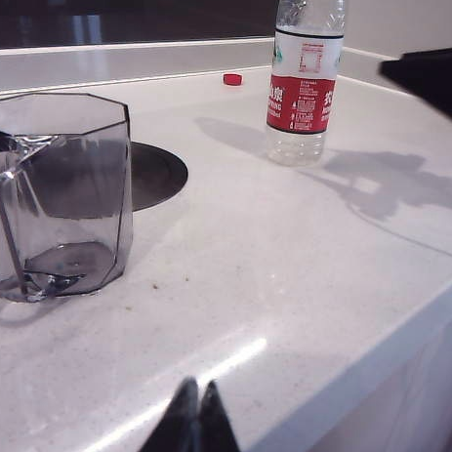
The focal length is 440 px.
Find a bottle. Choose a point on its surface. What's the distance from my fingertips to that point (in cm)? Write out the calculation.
Where the fingertips would meet: at (200, 397), depth ~ 9.5 cm
Bottle: at (309, 16), depth ~ 40.0 cm
Forward = object depth - fingertip depth = 40.0 - 9.5 = 30.5 cm
Right of the fingertips ~ 6.9 cm
Down from the fingertips ~ -22.1 cm
Total distance = sqrt(forward**2 + right**2 + down**2) = sqrt(30.5**2 + 6.9**2 + (-22.1)**2) = 38.3 cm
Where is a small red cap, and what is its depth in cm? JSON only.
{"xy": [231, 79], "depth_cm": 78.2}
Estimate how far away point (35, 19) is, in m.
0.647
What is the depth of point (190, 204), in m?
0.382
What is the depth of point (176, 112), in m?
0.606
